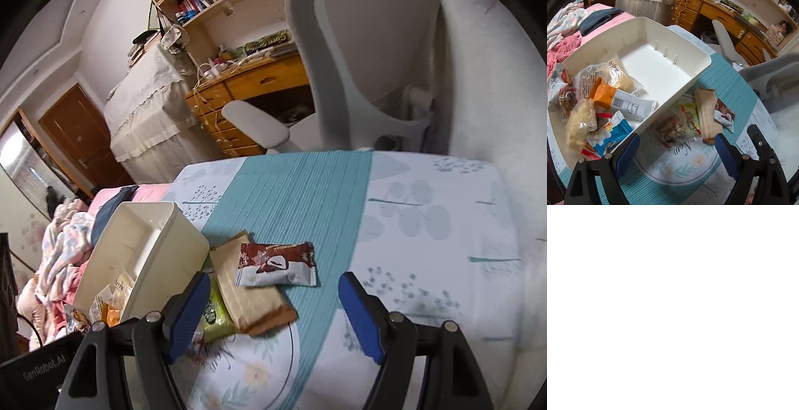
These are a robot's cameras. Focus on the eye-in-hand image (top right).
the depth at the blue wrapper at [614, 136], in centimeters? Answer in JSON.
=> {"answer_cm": 13.5}
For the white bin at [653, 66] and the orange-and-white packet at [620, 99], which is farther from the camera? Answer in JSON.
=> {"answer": "white bin"}
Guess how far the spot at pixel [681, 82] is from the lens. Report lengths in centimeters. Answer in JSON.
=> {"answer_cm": 25.3}
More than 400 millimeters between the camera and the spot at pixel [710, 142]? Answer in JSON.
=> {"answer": false}
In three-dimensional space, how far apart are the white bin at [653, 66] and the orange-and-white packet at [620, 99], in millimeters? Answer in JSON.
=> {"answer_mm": 130}
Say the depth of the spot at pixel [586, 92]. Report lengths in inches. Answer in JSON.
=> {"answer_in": 5.8}
